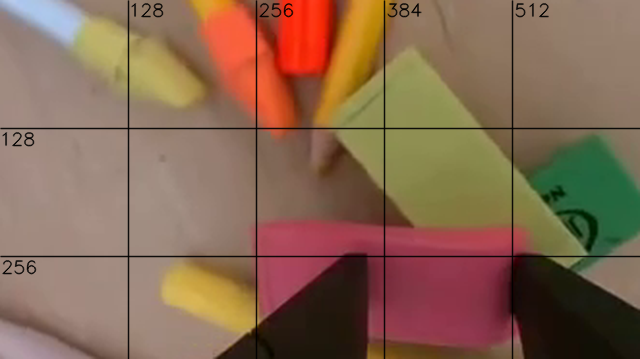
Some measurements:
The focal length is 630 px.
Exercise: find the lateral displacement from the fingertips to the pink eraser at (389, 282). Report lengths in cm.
Left by 1.1 cm
